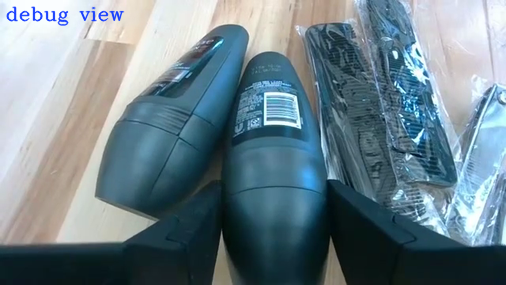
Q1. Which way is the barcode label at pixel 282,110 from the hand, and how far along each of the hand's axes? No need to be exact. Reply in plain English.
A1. 2 millimeters right, 32 millimeters up and 10 millimeters forward, gripper frame.

